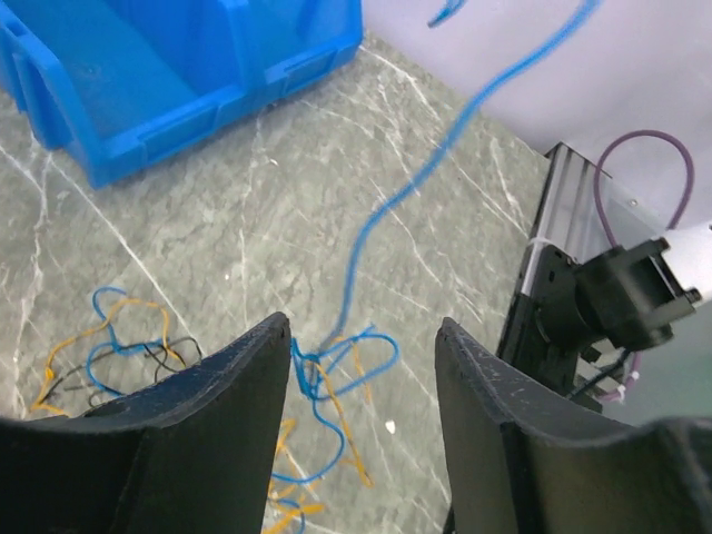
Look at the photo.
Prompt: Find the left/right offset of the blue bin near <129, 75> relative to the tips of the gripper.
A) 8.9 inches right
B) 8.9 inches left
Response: B

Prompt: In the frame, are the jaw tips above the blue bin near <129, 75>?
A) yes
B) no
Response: B

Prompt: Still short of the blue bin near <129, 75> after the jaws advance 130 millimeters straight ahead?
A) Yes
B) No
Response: A

